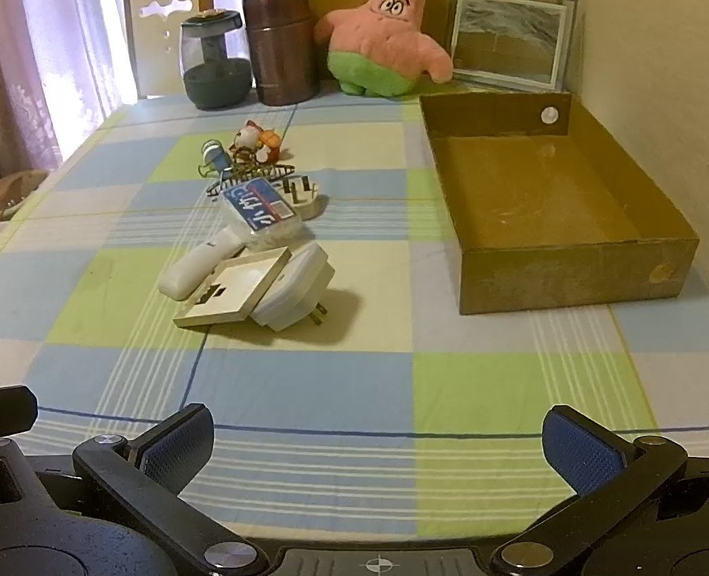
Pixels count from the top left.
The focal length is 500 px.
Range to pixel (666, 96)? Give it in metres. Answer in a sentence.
Relative to the camera, pixel (666, 96) sits at a depth of 0.461 m.
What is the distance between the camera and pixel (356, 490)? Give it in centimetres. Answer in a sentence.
The depth of pixel (356, 490) is 30.2 cm.
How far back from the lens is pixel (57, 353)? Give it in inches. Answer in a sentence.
In this image, the depth of pixel (57, 353) is roughly 16.3 in.
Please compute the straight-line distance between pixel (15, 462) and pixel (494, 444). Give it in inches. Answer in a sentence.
The 3D distance between pixel (15, 462) and pixel (494, 444) comes to 11.7 in.
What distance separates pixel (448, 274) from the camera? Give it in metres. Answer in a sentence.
From the lens, pixel (448, 274) is about 0.451 m away.
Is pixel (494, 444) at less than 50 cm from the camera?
yes
